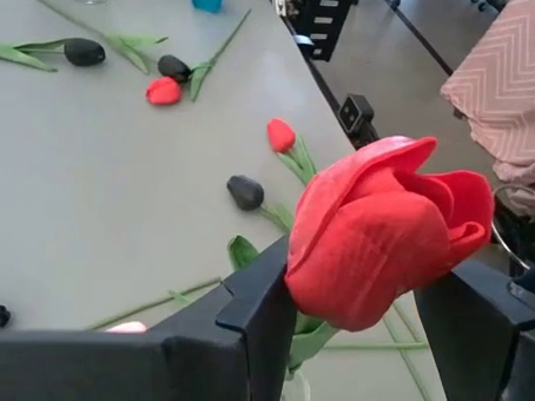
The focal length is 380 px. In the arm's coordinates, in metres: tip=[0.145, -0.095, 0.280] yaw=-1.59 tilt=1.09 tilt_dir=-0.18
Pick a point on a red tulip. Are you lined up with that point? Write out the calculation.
Red tulip: pixel (391, 224)
Going straight down, the gripper lands at: (357, 259)
Offset right in the picture ≈ -0.006 m (measured in the arm's xy plane; from this camera angle, the point appears right of the landing spot)
Offset up in the picture ≈ -0.011 m (measured in the arm's xy plane; from this camera angle, the point appears above the landing spot)
Picture right, in the arm's axes = (cos(yaw), sin(yaw)) = (cos(-1.59), sin(-1.59)) = (-0.019, -1.000)
Picture up, in the arm's axes = (-sin(yaw), cos(yaw)) = (1.000, -0.019)
Move = offset right × picture right + offset up × picture up = -0.006 × (-0.019, -1.000) + (-0.011) × (1.000, -0.019) = (-0.011, 0.006) m
New position = tip + move = (0.145, -0.095) + (-0.011, 0.006) = (0.134, -0.089) m
Length of the move = √((-0.011)² + 0.006²) = 0.013 m
Lined up (within 0.02 m)? 0.013 < 0.02, so yes
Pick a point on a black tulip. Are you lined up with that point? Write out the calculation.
Black tulip: pixel (246, 192)
Going straight down, the gripper lands at: (357, 259)
Offset right in the picture ≈ -0.025 m
Offset up in the picture ≈ 0.224 m
Picture right, in the arm's axes = (cos(yaw), sin(yaw)) = (cos(-1.59), sin(-1.59)) = (-0.019, -1.000)
Picture up, in the arm's axes = (-sin(yaw), cos(yaw)) = (1.000, -0.019)
Move = offset right × picture right + offset up × picture up = -0.025 × (-0.019, -1.000) + 0.224 × (1.000, -0.019) = (0.224, 0.021) m
New position = tip + move = (0.145, -0.095) + (0.224, 0.021) = (0.369, -0.074) m
Length of the move = √(0.224² + 0.021²) = 0.225 m
Lined up (within 0.02 m)? 0.225 ≥ 0.02, so no
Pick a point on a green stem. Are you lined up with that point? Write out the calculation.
Green stem: pixel (111, 320)
Going straight down, the gripper lands at: (357, 259)
Offset right in the picture ≈ -0.122 m
Offset up in the picture ≈ 0.078 m (measured in the arm's xy plane; from this camera angle, the point appears below the landing spot)
Picture right, in the arm's axes = (cos(yaw), sin(yaw)) = (cos(-1.59), sin(-1.59)) = (-0.019, -1.000)
Picture up, in the arm's axes = (-sin(yaw), cos(yaw)) = (1.000, -0.019)
Move = offset right × picture right + offset up × picture up = -0.122 × (-0.019, -1.000) + 0.078 × (1.000, -0.019) = (0.080, 0.121) m
New position = tip + move = (0.145, -0.095) + (0.080, 0.121) = (0.225, 0.026) m
Length of the move = √(0.080² + 0.121²) = 0.145 m
Lined up (within 0.02 m)? 0.145 ≥ 0.02, so no
